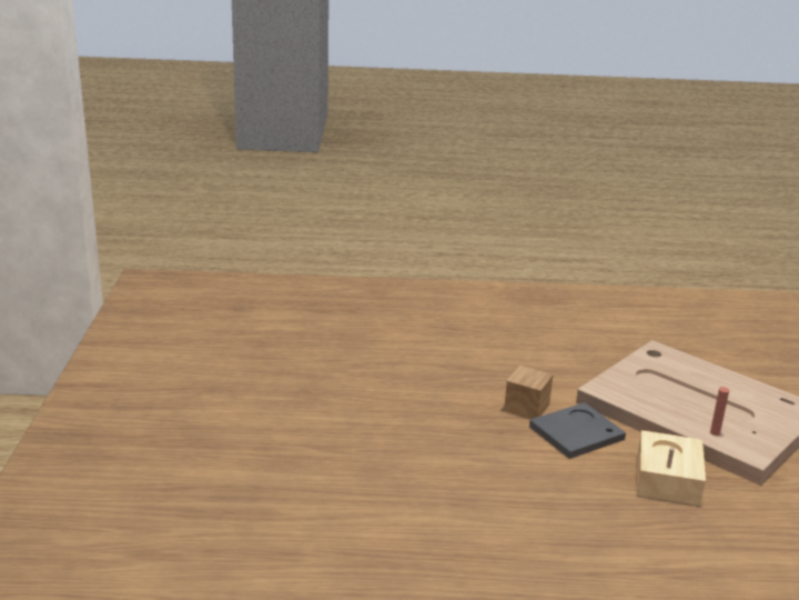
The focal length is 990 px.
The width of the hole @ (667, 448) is 30 millimeters.
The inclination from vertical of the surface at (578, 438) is 90°.
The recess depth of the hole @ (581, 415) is 3 millimeters.
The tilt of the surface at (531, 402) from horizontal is 90°.
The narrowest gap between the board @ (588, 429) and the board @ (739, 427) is 6 millimeters.
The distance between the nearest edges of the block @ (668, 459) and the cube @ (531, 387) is 114 millimeters.
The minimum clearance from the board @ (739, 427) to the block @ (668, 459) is 11 millimeters.
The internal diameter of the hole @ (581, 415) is 27 millimeters.
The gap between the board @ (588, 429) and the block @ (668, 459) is 27 millimeters.
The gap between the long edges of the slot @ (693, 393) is 32 millimeters.
